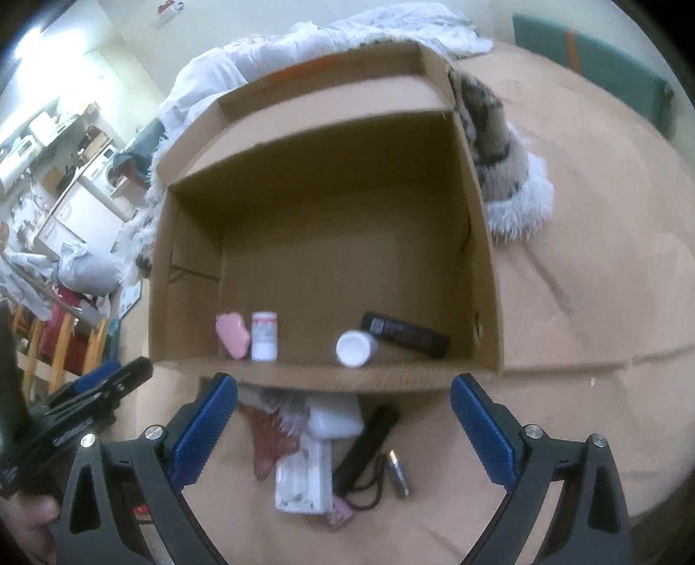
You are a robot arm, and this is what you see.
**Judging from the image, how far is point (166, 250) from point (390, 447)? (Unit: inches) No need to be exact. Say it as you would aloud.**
Eleven inches

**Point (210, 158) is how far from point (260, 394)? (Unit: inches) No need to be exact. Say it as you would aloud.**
Nine inches

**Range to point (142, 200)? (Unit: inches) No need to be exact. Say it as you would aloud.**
Twenty-nine inches

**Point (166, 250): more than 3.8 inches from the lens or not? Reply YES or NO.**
YES

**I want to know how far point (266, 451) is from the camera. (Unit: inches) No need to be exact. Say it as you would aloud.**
Eight inches

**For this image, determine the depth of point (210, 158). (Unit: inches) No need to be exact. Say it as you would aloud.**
Eight inches

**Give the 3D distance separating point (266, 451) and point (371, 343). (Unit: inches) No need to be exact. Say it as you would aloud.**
Five inches

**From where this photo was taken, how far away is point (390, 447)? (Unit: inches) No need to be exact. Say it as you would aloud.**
Eight inches

